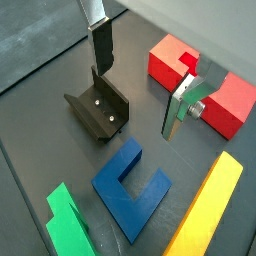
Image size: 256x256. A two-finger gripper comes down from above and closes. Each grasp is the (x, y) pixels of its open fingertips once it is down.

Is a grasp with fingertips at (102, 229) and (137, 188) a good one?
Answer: Yes

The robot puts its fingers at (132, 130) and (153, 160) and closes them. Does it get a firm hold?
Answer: No

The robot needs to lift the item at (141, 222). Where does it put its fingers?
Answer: [[105, 220], [129, 189]]

